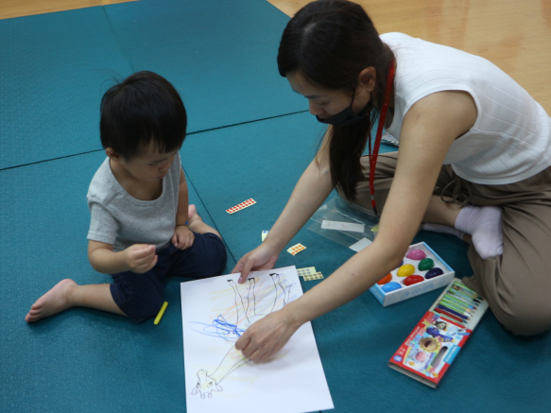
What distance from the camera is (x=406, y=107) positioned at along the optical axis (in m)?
1.12

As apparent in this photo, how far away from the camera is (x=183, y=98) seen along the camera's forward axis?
2.38 m

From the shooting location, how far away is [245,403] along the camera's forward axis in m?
1.11

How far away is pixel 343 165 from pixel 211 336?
0.55 meters

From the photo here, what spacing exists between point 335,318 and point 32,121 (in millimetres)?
1667

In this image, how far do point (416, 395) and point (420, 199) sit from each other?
428 mm

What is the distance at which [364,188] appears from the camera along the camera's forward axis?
1.64m

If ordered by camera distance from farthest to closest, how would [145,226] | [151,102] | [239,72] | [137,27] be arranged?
[137,27] > [239,72] > [145,226] > [151,102]

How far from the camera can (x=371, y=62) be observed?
1.09m

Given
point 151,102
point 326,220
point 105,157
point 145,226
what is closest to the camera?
point 151,102

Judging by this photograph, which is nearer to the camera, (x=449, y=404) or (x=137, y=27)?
(x=449, y=404)

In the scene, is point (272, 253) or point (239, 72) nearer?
point (272, 253)

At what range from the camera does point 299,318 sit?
3.58 feet

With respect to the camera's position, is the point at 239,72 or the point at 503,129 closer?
the point at 503,129

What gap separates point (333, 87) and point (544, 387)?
794 millimetres

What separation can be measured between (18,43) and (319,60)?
2681 millimetres

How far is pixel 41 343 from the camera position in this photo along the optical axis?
4.25 ft

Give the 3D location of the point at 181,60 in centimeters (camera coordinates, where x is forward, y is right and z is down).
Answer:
(276, -49, -77)

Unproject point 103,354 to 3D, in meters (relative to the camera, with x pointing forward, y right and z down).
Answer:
(1.26, -0.41, 0.36)

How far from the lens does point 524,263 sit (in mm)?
1269

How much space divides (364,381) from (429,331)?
0.21 meters

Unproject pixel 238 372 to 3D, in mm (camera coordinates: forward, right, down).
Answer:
(1161, -82, 370)

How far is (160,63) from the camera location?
8.90 feet
